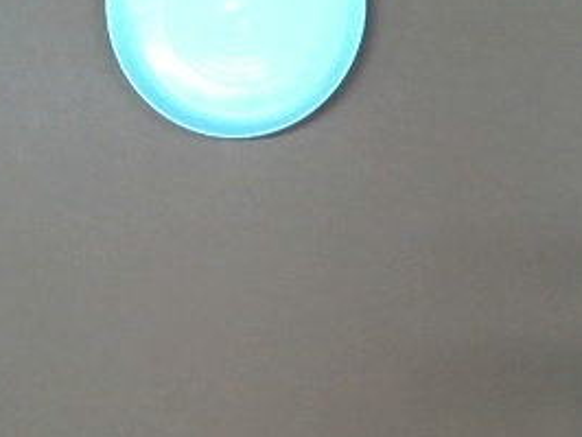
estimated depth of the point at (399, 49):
0.616 m
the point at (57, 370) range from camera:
0.664 m
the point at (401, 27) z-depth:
0.615 m
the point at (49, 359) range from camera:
0.663 m
